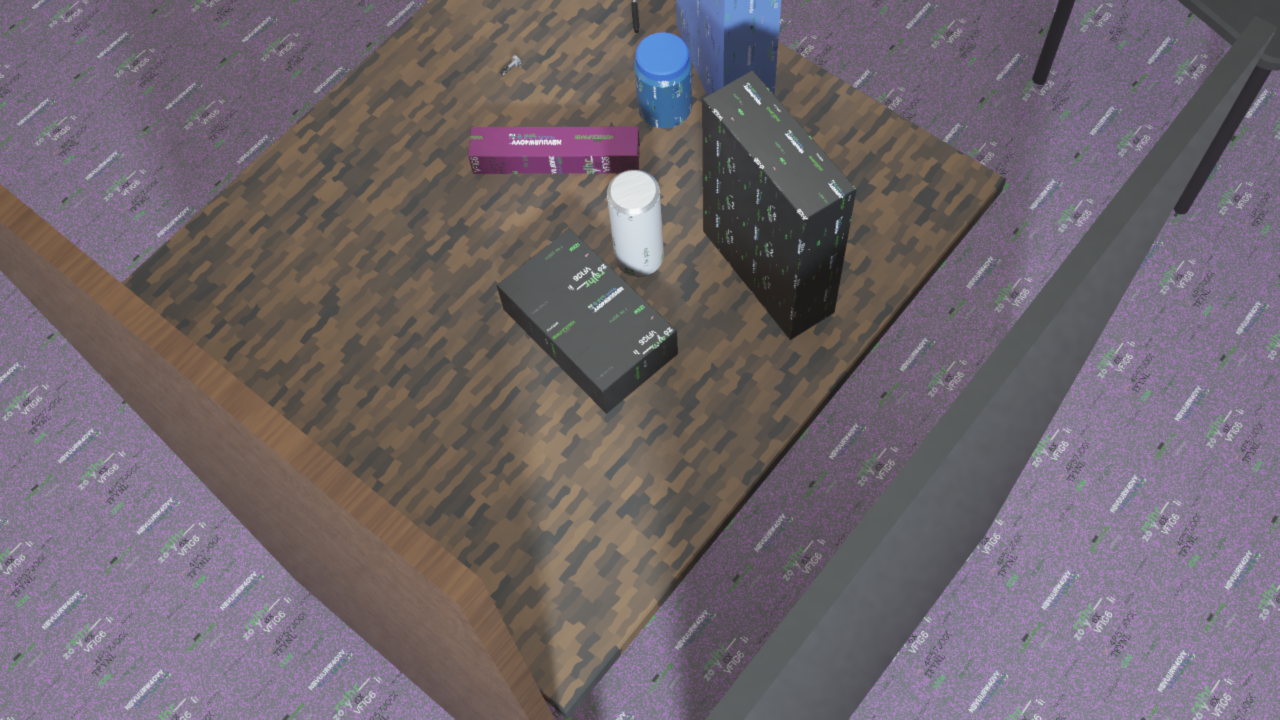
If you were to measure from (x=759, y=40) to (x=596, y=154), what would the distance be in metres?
0.22

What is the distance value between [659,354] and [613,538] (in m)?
0.19

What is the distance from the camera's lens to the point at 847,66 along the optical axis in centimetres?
272.2

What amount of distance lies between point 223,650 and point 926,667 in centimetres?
116.0

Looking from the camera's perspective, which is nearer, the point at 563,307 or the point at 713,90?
the point at 563,307

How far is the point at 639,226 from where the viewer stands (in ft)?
4.48

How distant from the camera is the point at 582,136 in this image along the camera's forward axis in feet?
4.93

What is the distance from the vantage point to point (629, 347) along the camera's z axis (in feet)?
4.48

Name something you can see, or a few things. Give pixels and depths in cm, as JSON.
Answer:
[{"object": "can", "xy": [636, 222], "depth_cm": 135.9}, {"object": "jar", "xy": [663, 80], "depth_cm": 146.5}]

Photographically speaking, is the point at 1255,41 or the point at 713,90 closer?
the point at 1255,41

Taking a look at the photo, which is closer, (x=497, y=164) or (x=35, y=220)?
(x=35, y=220)

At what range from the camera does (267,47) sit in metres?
2.81

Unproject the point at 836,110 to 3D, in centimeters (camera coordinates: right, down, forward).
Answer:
(22.4, -28.5, 154.6)

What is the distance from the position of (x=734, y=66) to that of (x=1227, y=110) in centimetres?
49.3

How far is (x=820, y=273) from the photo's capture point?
132.5 centimetres

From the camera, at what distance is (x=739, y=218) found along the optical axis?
1356mm

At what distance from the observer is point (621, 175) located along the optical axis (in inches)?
53.61

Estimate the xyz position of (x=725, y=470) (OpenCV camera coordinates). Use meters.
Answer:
(0.086, 0.111, 1.362)
